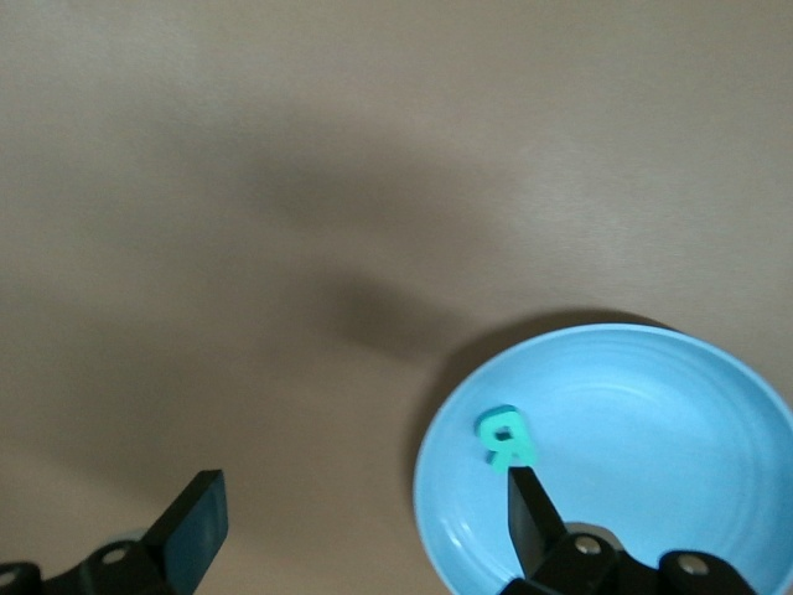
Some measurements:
[request] What's the horizontal offset of the blue plate near (662, 440) from the tool tip in this view, in inches?
[reply] 6.0 inches to the right
[request] Robot, how far forward along the approach axis is the blue plate near (662, 440) from your fingertips, in inches?
[reply] 3.5 inches
